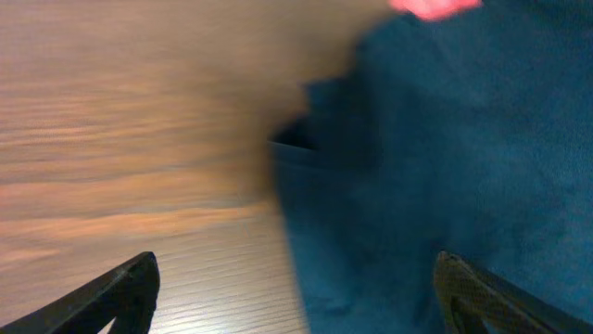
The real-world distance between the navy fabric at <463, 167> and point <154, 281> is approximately 0.203 m.
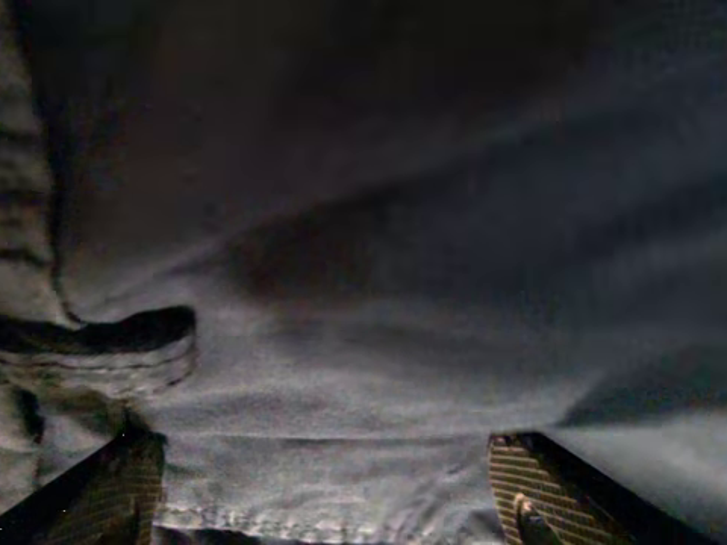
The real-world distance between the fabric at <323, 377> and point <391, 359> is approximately 0.012 m.
